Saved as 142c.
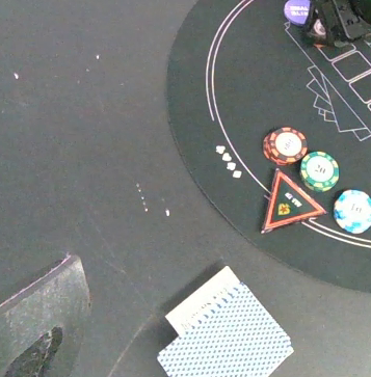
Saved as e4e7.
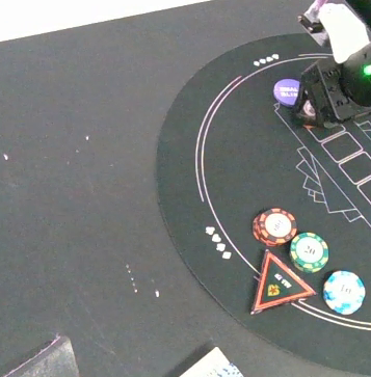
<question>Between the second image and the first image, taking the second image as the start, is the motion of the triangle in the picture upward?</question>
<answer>yes</answer>
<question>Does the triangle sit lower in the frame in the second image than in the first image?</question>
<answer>yes</answer>
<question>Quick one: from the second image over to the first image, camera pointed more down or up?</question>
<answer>down</answer>
